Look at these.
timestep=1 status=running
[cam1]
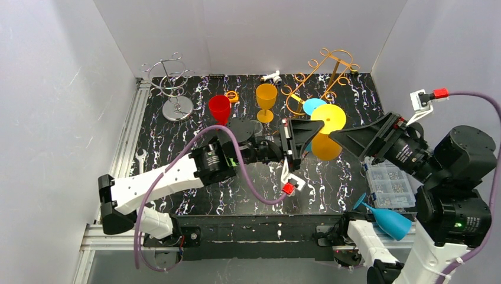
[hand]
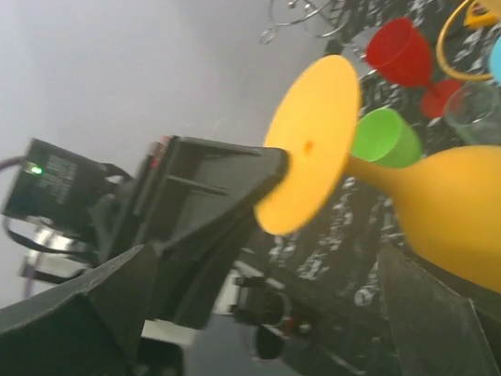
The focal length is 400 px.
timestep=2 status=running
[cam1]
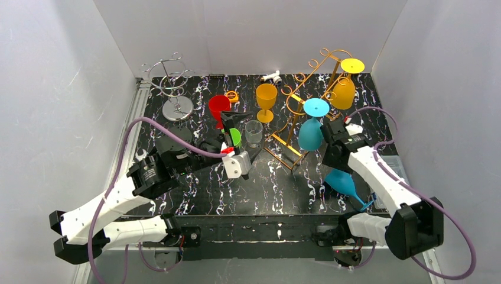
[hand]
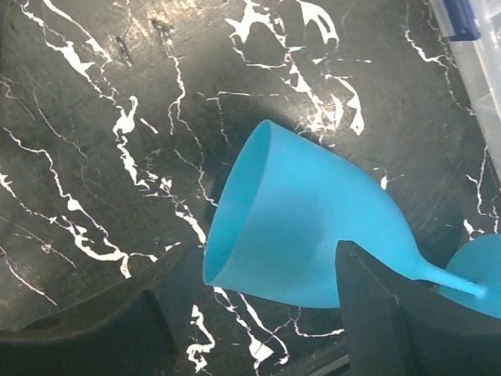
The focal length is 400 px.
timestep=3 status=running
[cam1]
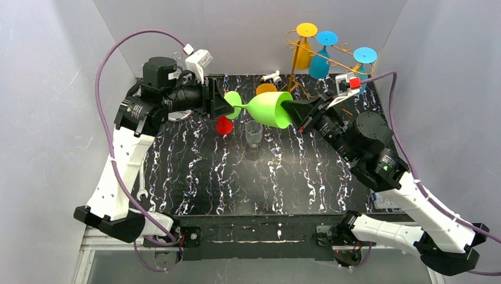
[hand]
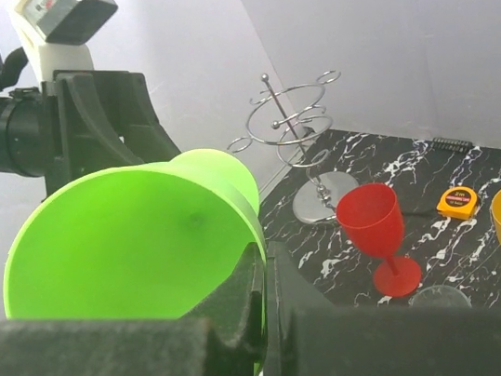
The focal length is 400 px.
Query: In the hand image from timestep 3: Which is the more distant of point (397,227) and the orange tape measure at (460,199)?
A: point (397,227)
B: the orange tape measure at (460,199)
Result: B
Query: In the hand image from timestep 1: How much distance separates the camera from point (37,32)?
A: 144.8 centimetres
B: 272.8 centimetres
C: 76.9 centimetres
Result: C
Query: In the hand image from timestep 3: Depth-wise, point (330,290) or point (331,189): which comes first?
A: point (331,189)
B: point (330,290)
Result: B
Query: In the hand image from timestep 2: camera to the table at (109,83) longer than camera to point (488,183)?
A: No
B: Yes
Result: A
